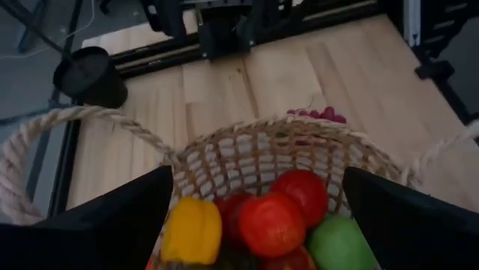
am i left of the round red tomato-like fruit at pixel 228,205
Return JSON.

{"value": false}

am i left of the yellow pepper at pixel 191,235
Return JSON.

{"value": false}

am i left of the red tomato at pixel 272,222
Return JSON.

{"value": true}

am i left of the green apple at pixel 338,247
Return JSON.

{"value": true}

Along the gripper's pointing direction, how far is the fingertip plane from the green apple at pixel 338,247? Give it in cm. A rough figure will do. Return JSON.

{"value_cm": 12}

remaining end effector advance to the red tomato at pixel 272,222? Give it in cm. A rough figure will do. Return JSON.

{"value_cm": 11}

